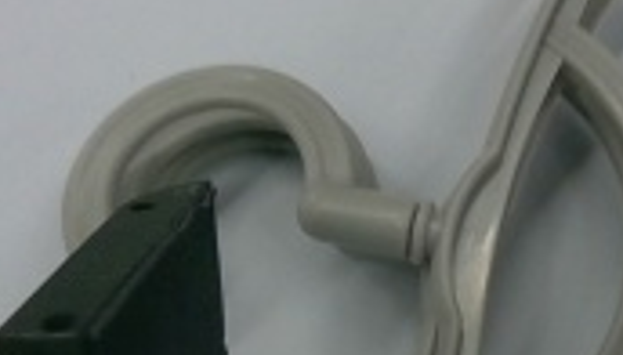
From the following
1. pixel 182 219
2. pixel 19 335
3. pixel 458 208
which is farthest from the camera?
pixel 458 208

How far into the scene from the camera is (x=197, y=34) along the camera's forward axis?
25.2 centimetres

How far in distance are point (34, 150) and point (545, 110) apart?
145 millimetres

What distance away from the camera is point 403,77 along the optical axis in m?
0.23

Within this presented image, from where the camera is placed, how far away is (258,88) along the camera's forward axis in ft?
0.69

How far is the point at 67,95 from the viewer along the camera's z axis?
247 millimetres

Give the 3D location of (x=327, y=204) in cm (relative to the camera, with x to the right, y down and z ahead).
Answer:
(0.4, 0.6, 18.6)

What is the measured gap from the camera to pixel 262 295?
0.20 metres

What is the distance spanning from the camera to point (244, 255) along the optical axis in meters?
0.21

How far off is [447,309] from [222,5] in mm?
134

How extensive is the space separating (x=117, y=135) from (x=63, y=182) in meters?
0.03

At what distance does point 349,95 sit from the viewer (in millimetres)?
229

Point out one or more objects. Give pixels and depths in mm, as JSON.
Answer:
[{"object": "hook", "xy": [201, 121], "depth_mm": 215}]

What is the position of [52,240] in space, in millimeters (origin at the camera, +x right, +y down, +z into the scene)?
(-68, 17, 219)

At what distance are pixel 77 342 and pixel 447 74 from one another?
17.4 cm

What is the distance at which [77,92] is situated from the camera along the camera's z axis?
0.25m

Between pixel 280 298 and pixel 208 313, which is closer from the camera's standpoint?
pixel 208 313

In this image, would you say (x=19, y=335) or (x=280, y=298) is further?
(x=280, y=298)
